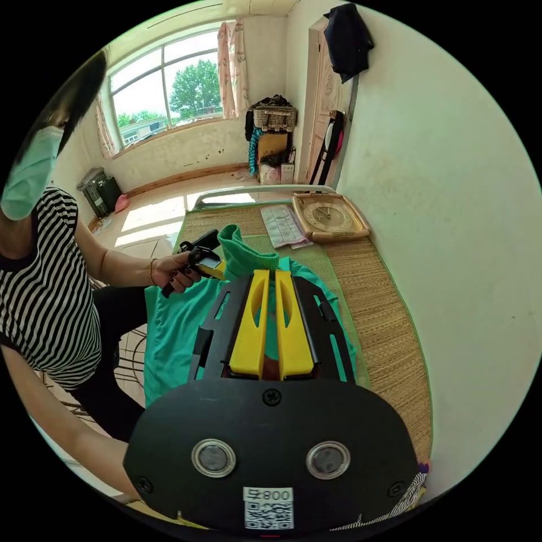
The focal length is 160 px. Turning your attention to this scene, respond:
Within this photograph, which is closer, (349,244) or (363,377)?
(363,377)

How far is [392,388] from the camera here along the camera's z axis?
32.2cm

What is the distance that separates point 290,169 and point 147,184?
2.63m

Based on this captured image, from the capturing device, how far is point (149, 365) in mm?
346

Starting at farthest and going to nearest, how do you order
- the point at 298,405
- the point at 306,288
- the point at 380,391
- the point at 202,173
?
the point at 202,173, the point at 380,391, the point at 306,288, the point at 298,405

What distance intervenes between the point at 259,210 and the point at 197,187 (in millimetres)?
1902

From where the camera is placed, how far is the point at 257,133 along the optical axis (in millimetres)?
1404

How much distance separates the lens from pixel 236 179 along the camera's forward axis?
208.1 centimetres

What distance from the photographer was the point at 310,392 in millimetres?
45

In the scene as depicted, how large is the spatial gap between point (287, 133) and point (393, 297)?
200.6 centimetres

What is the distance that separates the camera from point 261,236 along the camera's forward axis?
0.66 m

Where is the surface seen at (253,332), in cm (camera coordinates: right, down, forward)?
(-0.9, 2.8, 7.3)

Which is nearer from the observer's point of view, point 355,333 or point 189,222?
point 355,333

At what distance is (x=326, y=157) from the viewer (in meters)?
0.77

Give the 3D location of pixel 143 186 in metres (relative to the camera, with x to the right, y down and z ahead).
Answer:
(-2.442, -1.686, 2.113)

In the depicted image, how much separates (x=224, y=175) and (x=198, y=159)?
0.56 m

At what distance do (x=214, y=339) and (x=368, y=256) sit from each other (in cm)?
69.5

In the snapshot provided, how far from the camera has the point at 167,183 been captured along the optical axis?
7.235 ft

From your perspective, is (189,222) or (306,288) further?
(189,222)

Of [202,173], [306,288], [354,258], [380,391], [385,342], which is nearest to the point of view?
[306,288]

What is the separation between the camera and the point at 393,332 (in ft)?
1.38

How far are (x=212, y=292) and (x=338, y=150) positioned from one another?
40.06 inches

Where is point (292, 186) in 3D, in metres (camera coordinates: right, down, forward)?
(0.105, -0.471, 0.759)
